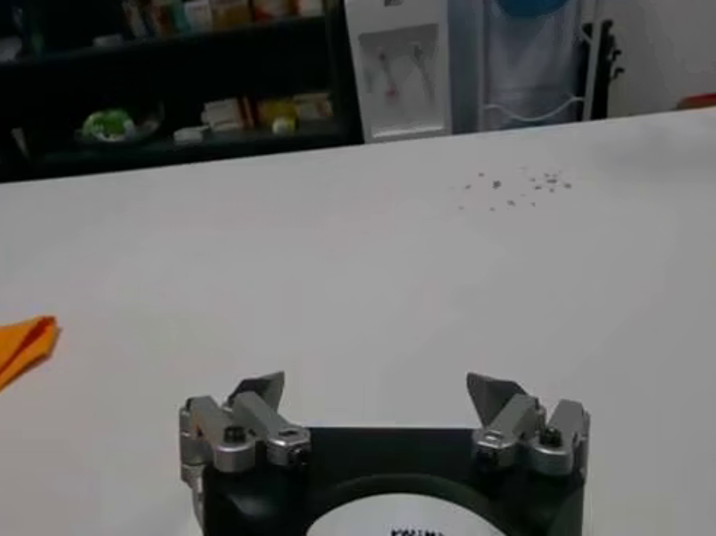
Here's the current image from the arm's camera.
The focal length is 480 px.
Query: depth check: pixel (161, 223) beyond pixel (645, 297)?
[A] No
[B] Yes
Result: B
Query: What distance is there between pixel (56, 415) and pixel (161, 223)?
[A] 27.7 cm
[B] 5.8 cm
[C] 9.7 cm
[D] 16.4 cm
Result: A
Query: How far apart are pixel (267, 220) and pixel (645, 297) in real space, point to point?
[A] 74.2 cm
[B] 151.2 cm
[C] 36.4 cm
[D] 308.4 cm
Result: C
Query: Pixel (633, 501) or pixel (288, 99), which one's closer?
[A] pixel (288, 99)
[B] pixel (633, 501)
Result: B
Query: Distance from camera to pixel (56, 415): does it exceed 24 cm?
[A] No
[B] Yes
Result: B
Query: What's the camera's distance to pixel (267, 220)?
[A] 78.9 cm
[B] 52.5 cm
[C] 34.9 cm
[D] 118.5 cm
Result: B
Query: Distance, pixel (288, 99) to pixel (633, 501)?
[A] 123.0 cm
[B] 188.0 cm
Result: B
